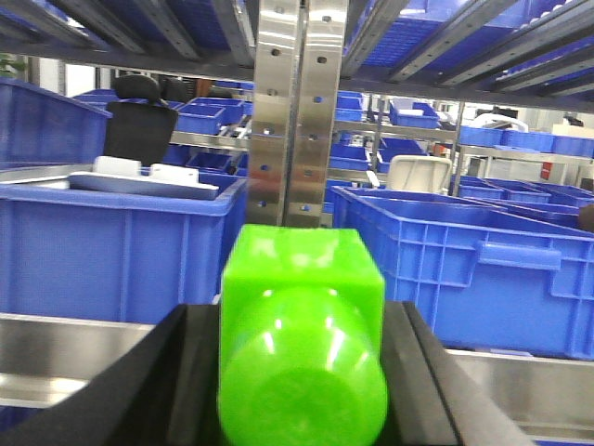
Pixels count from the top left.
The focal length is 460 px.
estimated depth of the green block	8 cm.
pixel x=96, y=429–pixel x=558, y=41 distance	104 cm.
depth reading for pixel x=277, y=89	56 cm.
